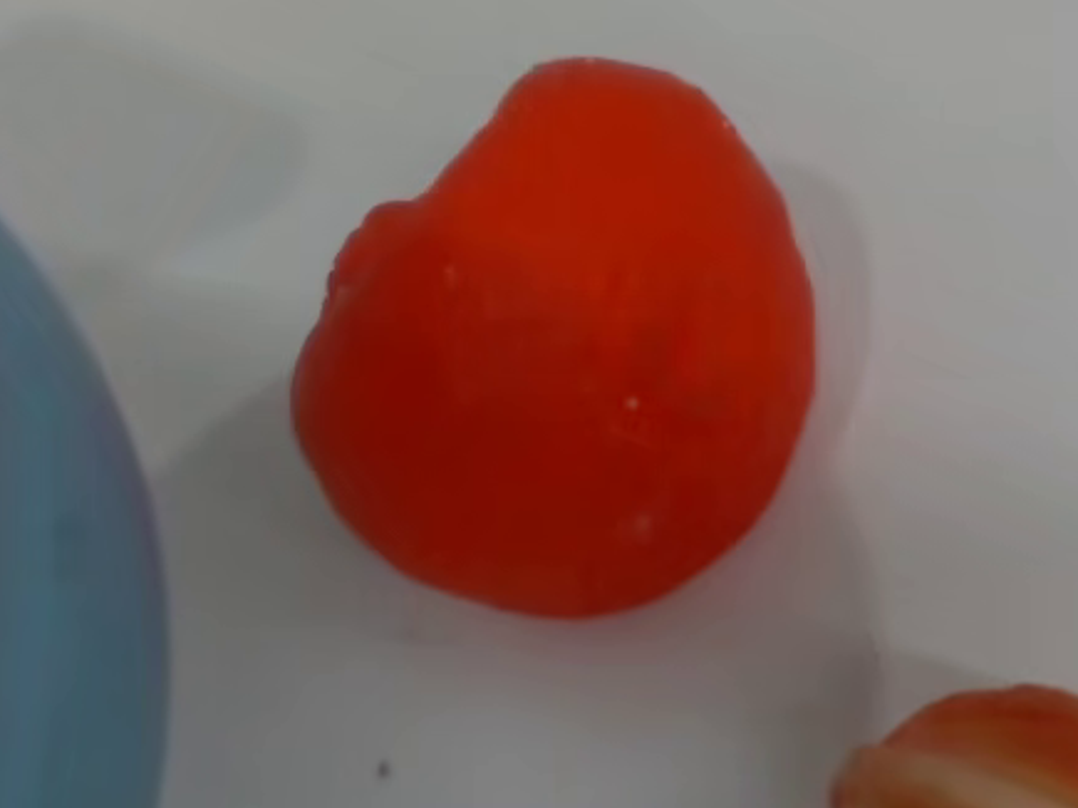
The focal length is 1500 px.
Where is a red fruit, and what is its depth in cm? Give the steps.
Pixel: (553, 390)
Edges: (367, 541), (772, 183)
Size in the image = sqrt((772 - 367)**2 + (541 - 183)**2) = 541 px
Physical size ~ 8.4 cm
Distance = focal length * physical size / size in the image = 1500 * 8.4 / 541 = 23.3 cm
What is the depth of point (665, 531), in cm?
22.4
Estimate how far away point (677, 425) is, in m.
0.216
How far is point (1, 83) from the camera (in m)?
0.352
